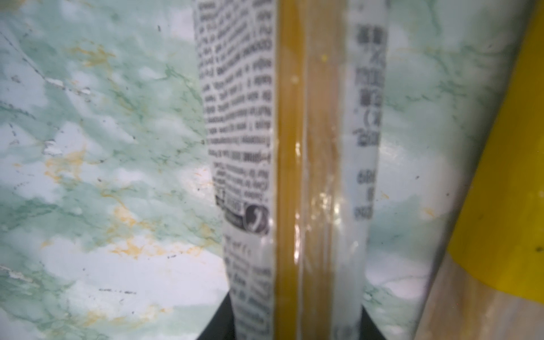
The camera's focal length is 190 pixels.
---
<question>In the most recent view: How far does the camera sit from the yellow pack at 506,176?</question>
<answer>7.6 cm</answer>
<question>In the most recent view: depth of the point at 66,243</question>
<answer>12.4 cm</answer>
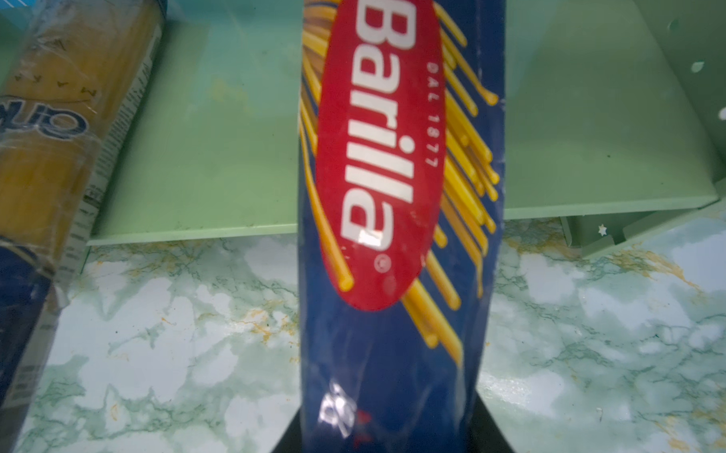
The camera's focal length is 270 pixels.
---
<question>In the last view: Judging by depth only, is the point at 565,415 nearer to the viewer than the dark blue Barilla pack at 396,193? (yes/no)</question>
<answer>no</answer>
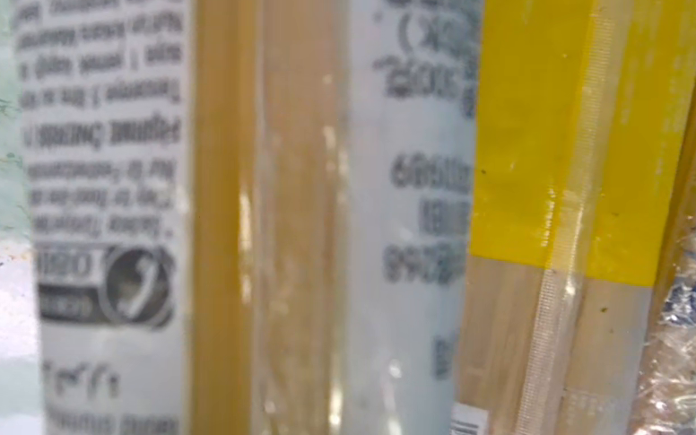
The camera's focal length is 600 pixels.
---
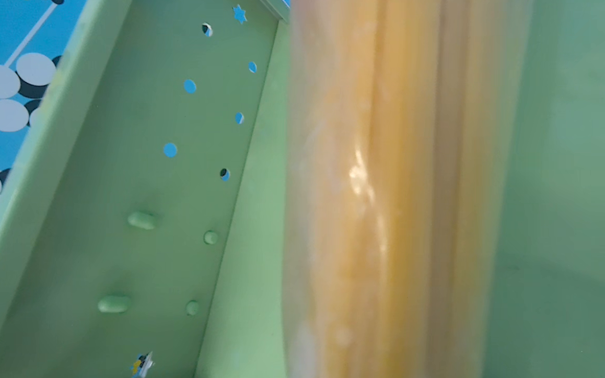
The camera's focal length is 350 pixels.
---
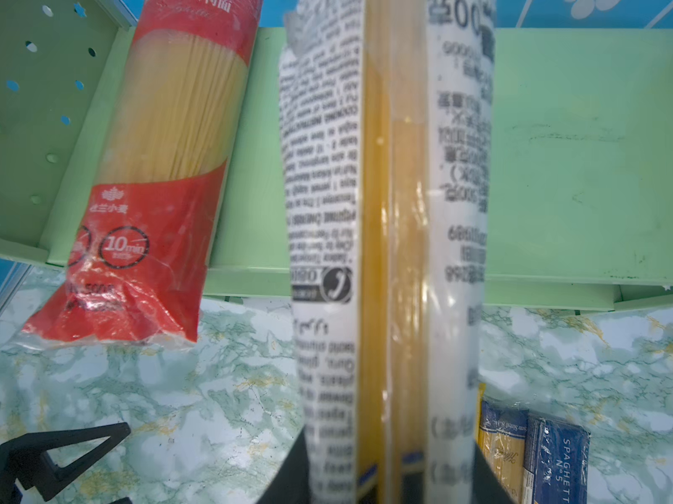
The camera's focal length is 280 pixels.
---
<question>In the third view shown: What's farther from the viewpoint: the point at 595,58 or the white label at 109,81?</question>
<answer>the point at 595,58</answer>
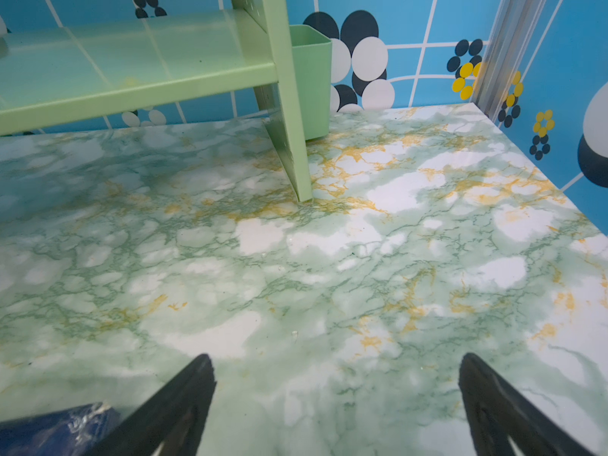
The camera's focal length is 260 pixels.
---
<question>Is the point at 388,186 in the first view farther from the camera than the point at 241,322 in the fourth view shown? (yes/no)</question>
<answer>no</answer>
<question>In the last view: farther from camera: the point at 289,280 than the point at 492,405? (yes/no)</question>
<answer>yes</answer>
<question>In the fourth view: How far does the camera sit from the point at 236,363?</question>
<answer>15.8 cm</answer>
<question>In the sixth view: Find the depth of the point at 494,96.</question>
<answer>38.5 cm</answer>
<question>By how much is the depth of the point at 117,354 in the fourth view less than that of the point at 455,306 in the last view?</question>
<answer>3.2 cm</answer>
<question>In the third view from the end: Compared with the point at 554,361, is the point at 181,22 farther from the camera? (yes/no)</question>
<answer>yes</answer>
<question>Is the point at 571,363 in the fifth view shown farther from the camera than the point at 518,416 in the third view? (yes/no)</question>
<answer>yes</answer>
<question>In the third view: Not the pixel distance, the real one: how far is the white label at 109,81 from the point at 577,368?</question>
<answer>18.5 cm</answer>
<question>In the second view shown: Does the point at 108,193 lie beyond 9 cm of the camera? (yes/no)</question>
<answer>yes</answer>
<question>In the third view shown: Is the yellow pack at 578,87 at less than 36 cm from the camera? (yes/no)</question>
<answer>yes</answer>
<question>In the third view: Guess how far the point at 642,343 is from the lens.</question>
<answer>20.9 cm</answer>
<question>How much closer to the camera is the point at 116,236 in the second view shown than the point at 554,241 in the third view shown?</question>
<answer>5.5 cm</answer>
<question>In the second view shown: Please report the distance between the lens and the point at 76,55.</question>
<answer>15.0 cm</answer>
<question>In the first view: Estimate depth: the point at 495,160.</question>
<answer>8.0 cm</answer>
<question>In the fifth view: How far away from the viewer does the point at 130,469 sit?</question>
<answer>43.1 cm</answer>
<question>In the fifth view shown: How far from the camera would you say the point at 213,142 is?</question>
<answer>19.2 cm</answer>
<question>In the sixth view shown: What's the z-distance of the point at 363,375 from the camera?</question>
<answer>15.7 cm</answer>
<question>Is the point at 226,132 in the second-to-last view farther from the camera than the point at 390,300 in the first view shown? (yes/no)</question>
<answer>yes</answer>
